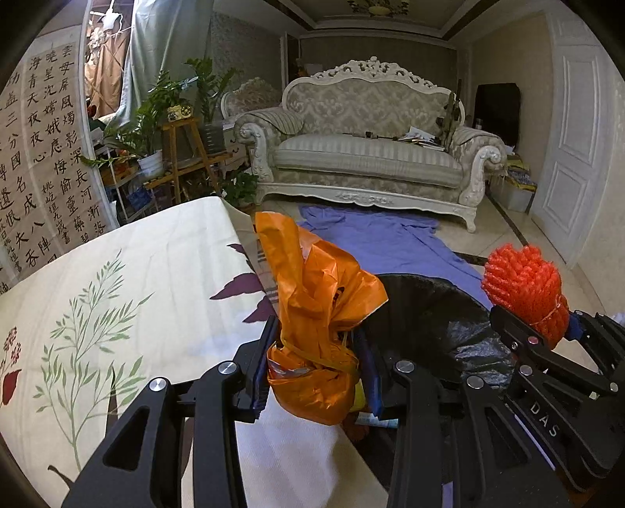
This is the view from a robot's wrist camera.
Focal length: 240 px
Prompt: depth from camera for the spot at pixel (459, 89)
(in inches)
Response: 53.8 in

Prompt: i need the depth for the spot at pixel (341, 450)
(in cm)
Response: 10.4 cm

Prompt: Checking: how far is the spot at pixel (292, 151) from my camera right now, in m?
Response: 1.448 m

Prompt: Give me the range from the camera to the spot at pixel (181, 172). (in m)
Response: 1.096 m

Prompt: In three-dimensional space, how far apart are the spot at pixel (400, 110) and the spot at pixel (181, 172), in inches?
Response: 67.3 in

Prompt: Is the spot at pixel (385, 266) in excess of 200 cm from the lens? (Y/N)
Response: N

